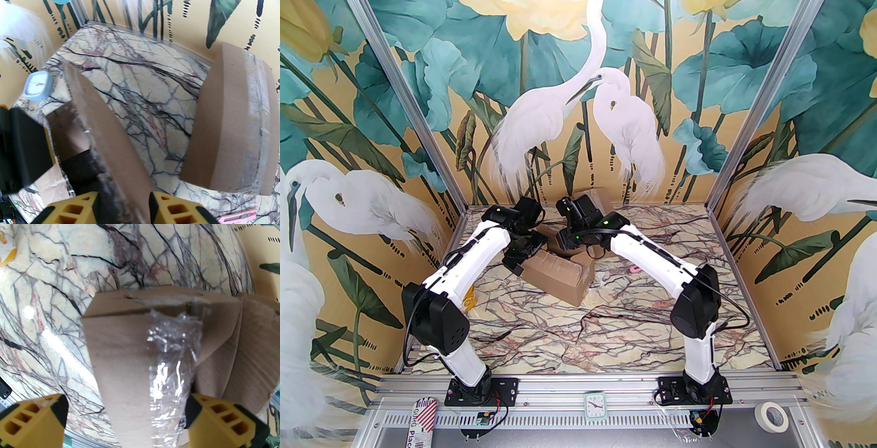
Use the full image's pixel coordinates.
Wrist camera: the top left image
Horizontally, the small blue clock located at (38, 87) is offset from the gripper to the left.
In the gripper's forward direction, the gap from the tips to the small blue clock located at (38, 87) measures 32 centimetres.
